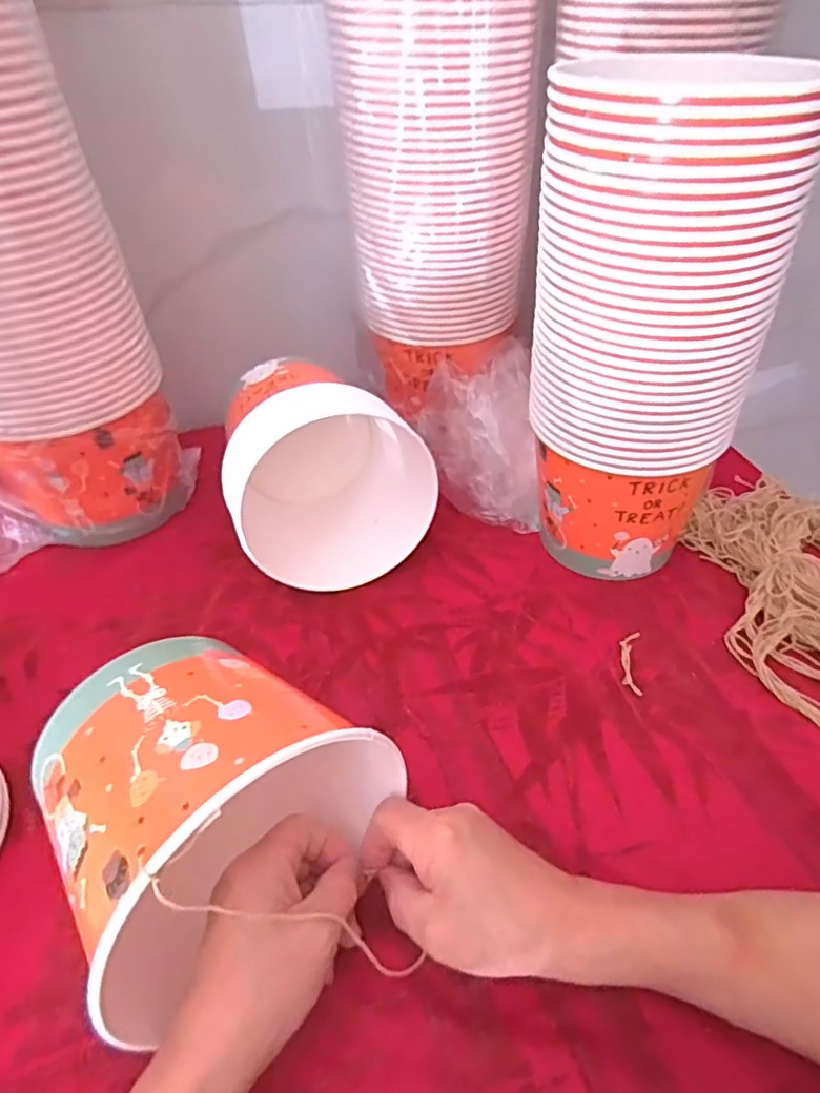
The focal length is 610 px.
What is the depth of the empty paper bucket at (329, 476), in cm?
56.1
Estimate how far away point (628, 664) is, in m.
0.487
